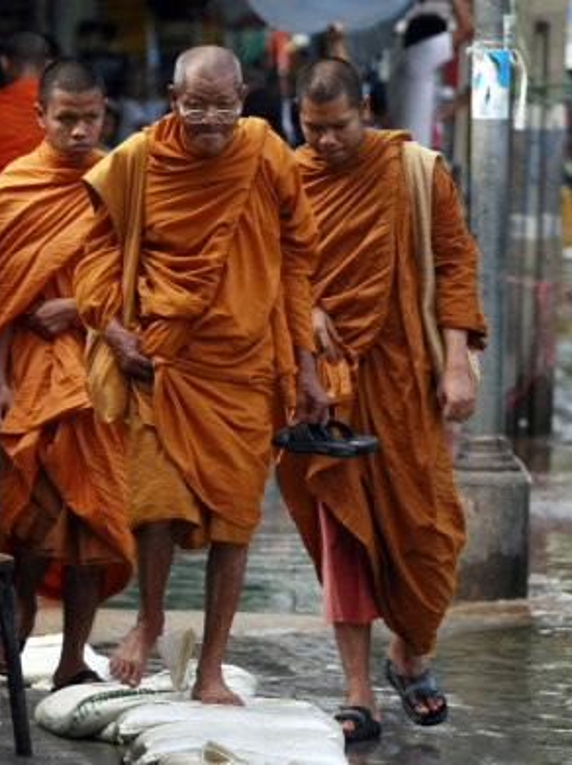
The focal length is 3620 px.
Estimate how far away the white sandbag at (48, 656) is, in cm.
1147.7
